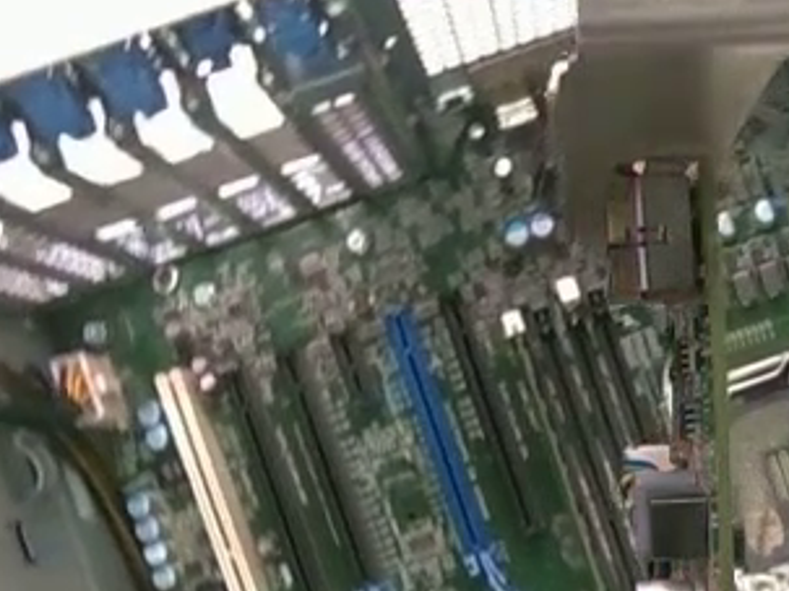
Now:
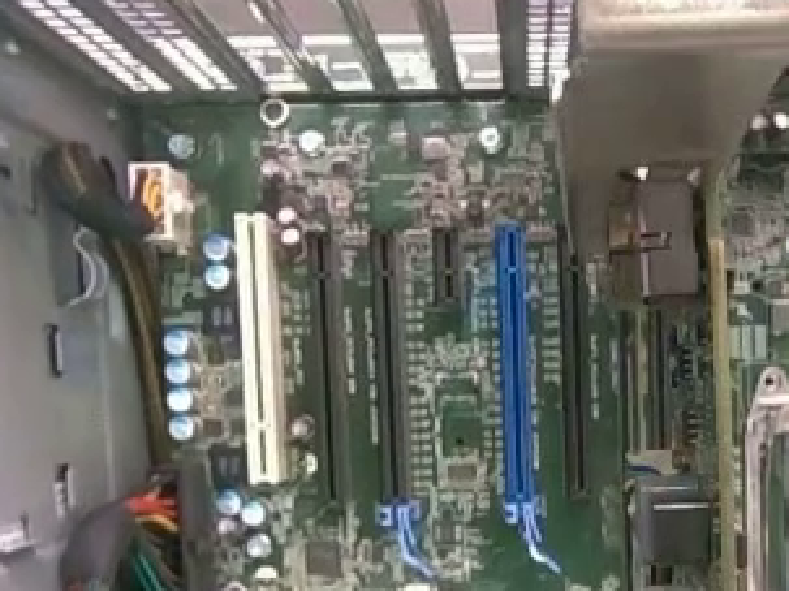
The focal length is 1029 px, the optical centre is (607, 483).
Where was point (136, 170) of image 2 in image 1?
[58, 367]
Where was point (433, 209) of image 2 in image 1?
[326, 319]
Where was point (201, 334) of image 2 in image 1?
[160, 490]
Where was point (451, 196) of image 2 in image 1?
[339, 302]
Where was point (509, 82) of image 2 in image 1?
[356, 187]
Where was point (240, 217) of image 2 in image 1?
[160, 379]
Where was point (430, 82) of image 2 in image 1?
[288, 210]
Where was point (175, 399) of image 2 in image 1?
[151, 554]
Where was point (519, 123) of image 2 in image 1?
[379, 219]
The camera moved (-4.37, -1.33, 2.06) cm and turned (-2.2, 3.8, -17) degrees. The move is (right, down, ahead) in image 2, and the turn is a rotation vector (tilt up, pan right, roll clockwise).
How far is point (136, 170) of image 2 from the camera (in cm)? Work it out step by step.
Match in image 1: (58, 367)
Lens distortion: small
Without the rotation = (58, 367) rotated by (2.2, -3.8, 17) degrees = (31, 149)
Parallax in x = 31 - 136 = -105 px
Pixels from centre = 31 - 607 = -576 px
Depth = (focal length * move right - pixels from centre * move ahead) / parallax = (1029 * (-4.37) - (-576) * 2.06) / (-105) = (-4496.73 - (-1186.56)) / (-105) = -3310.17 / (-105) = 31.5 cm
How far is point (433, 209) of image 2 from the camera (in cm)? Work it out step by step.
Match in image 1: (326, 319)
Lens distortion: small
Without the rotation = (326, 319) rotated by (2.2, -3.8, 17) degrees = (318, 188)
Parallax in x = 318 - 433 = -115 px
Pixels from centre = 318 - 607 = -289 px
Depth = (focal length * move right - pixels from centre * move ahead) / parallax = (1029 * (-4.37) - (-289) * 2.06) / (-115) = (-4496.73 - (-595.34)) / (-115) = -3901.39 / (-115) = 33.9 cm
